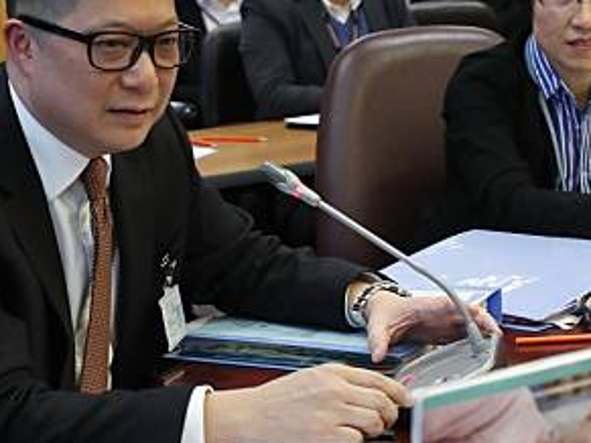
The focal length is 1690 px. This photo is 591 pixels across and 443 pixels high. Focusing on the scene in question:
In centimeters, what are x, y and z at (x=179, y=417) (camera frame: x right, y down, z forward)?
(-11, 19, 169)

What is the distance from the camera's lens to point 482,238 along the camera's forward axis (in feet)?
8.03

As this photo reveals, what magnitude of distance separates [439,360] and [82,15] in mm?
566

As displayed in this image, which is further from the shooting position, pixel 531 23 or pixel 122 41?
pixel 531 23

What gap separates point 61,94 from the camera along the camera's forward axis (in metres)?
1.95

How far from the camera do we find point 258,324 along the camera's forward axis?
2179 mm

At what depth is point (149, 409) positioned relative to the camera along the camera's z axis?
5.56 ft

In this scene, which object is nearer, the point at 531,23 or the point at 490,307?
the point at 490,307

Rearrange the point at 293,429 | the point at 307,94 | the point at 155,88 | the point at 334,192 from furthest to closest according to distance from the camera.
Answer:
the point at 307,94 → the point at 334,192 → the point at 155,88 → the point at 293,429

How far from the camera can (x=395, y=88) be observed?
9.45 ft

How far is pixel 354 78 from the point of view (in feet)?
9.34

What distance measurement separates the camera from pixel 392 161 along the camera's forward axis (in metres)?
2.88

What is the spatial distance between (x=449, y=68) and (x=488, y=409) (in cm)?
199

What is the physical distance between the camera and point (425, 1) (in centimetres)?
625

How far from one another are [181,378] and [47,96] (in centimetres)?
37

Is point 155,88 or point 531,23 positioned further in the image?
point 531,23

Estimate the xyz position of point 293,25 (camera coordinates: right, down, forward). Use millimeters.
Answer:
(-6, -553, 4765)

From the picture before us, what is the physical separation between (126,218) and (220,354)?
202 millimetres

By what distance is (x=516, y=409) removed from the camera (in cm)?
103

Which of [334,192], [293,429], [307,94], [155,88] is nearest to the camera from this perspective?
[293,429]

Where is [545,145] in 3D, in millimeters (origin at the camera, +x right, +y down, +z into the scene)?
(424, -130, 2849)

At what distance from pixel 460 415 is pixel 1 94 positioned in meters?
1.12

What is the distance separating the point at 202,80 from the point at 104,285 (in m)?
2.77
